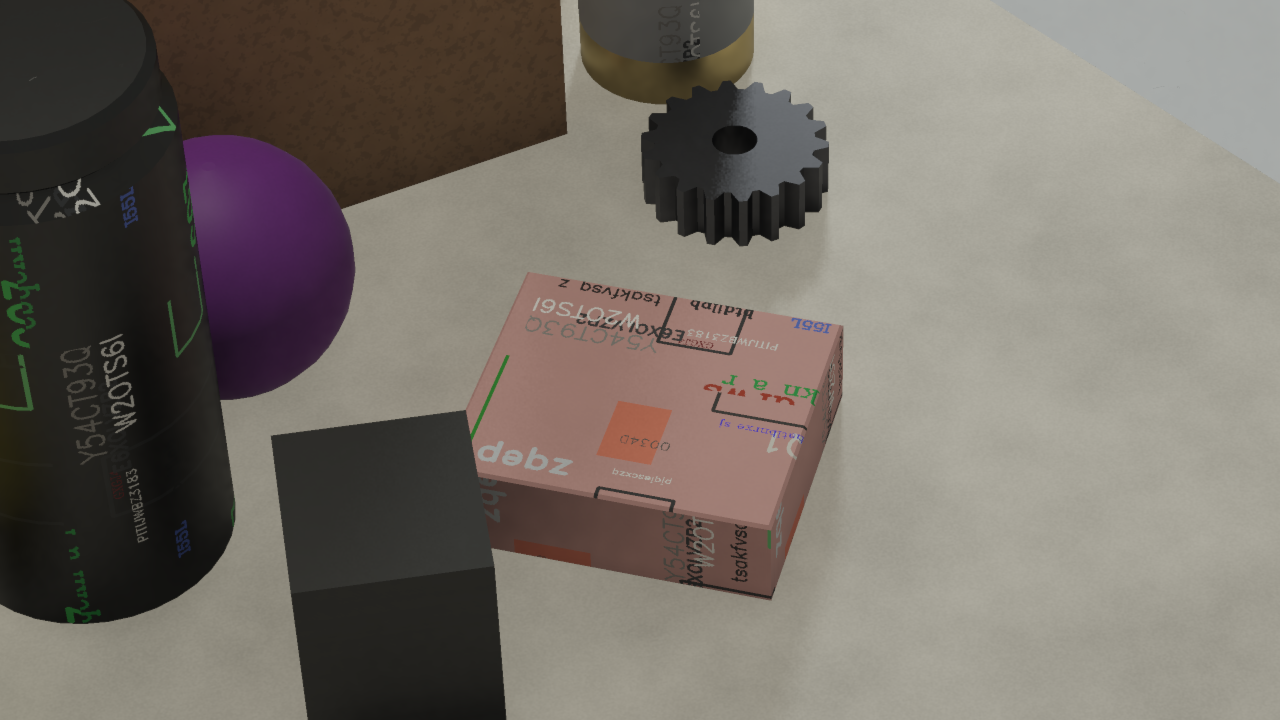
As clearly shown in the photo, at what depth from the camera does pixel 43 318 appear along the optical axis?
820 millimetres

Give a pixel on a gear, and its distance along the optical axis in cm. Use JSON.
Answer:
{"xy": [735, 163], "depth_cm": 99.1}

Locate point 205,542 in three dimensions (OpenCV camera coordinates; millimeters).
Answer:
(-106, 44, 893)

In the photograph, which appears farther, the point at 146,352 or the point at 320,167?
the point at 320,167

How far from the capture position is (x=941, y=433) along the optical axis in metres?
0.937

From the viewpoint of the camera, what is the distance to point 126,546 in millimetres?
874

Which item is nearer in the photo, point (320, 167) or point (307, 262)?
point (307, 262)

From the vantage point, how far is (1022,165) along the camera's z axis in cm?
101.2

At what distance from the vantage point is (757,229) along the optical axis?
993 millimetres

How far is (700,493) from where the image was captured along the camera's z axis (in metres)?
0.887

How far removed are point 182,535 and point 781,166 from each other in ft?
0.674

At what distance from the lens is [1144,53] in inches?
81.09

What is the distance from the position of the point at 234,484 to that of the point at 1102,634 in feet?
0.726

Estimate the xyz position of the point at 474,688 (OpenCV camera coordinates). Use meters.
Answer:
(-0.039, 0.077, 0.859)

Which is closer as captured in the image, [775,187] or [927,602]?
[927,602]

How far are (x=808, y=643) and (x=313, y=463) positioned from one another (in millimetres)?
128

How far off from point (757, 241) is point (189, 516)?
0.191 metres

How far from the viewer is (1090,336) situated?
96.2cm
